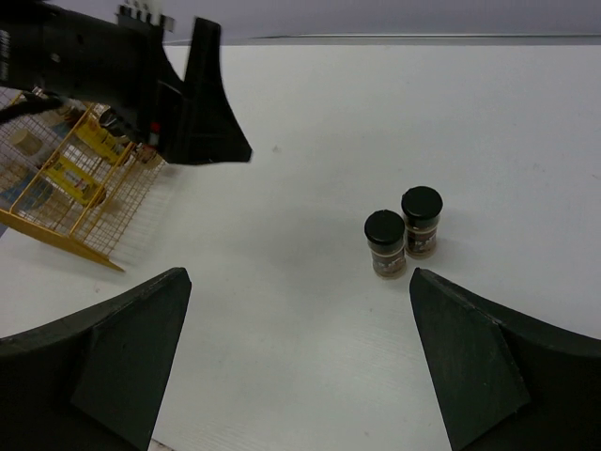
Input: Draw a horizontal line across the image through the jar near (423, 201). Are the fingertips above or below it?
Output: Below
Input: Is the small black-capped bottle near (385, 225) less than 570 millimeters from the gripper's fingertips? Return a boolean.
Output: True
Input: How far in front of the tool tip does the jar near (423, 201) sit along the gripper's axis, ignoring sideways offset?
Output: 183 millimeters
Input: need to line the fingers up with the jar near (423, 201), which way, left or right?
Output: Right
